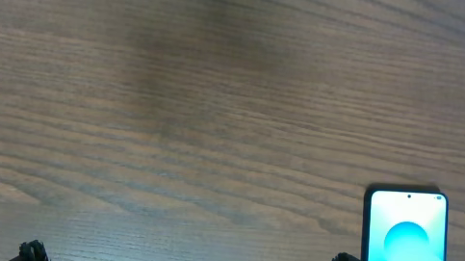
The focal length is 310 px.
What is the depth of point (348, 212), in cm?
28.1
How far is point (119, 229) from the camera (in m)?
0.264
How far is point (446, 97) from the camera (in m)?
0.292
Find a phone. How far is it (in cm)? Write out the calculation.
Position in the image: (405, 209)
Endpoints: (362, 242), (446, 246)
Span in the image = sqrt((446 - 362)^2 + (246 - 242)^2) = 84 px
Actual span: about 7.6 cm
Distance = focal length * actual span / span in the image = 310 * 7.6 / 84 = 28.0 cm
